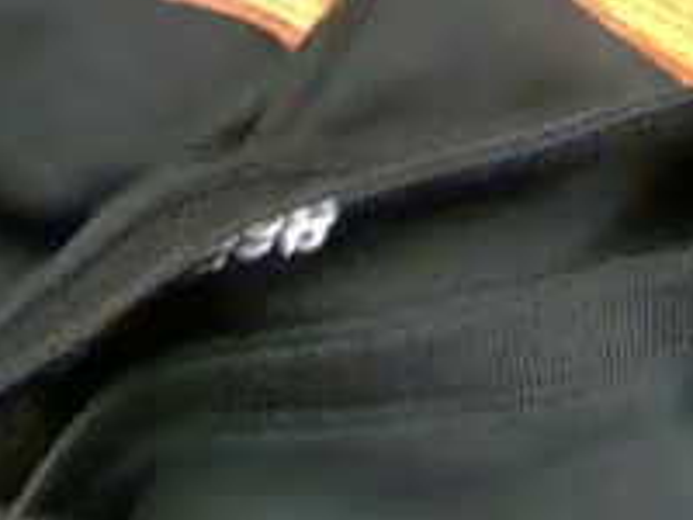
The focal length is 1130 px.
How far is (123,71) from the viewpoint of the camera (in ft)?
0.718

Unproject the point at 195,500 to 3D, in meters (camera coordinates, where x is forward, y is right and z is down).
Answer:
(0.190, -0.025, 0.041)

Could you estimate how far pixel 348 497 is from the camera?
19.5cm

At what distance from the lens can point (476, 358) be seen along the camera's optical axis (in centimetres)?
19.6

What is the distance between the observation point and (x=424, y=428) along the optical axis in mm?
196

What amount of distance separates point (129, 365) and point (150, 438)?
0.041ft

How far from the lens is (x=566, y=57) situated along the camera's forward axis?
23.4 centimetres

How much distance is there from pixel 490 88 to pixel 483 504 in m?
0.084

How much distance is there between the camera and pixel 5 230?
20.0 cm

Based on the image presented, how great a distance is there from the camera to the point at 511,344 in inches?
7.75

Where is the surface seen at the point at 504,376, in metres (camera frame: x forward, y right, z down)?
(0.197, 0.028, 0.021)

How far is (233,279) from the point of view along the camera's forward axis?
0.622 feet

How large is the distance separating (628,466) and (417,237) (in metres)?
0.060

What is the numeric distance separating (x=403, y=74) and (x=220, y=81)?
0.116 feet

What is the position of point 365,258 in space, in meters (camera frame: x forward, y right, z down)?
(0.195, 0.004, 0.000)

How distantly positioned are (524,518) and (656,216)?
2.38 inches

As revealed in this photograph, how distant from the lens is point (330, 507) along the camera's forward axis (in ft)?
0.637

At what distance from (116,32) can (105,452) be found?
8.2 cm
